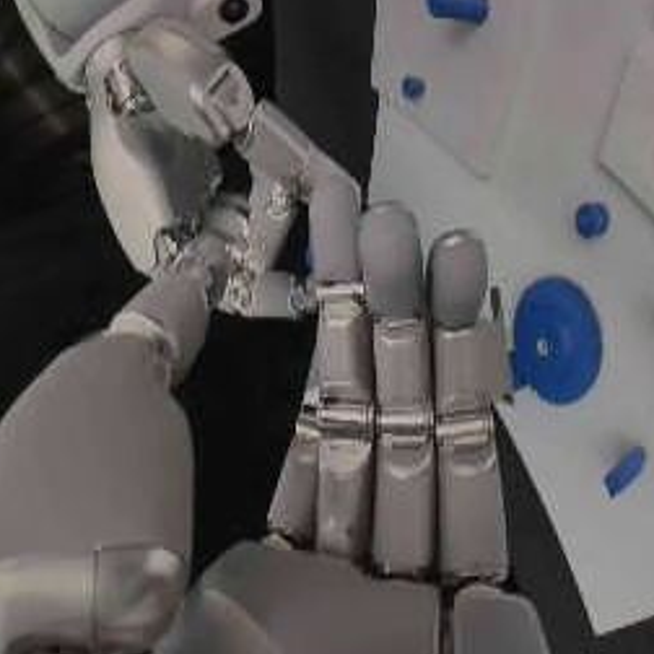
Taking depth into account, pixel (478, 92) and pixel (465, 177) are 6 cm apart.
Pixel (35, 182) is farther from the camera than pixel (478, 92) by 90 cm.
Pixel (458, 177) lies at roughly 26 cm from the camera.
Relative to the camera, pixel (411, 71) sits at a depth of 26 cm.
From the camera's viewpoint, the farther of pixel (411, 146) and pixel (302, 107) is pixel (302, 107).
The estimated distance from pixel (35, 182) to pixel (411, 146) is 153 cm.
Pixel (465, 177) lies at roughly 25 cm from the camera.
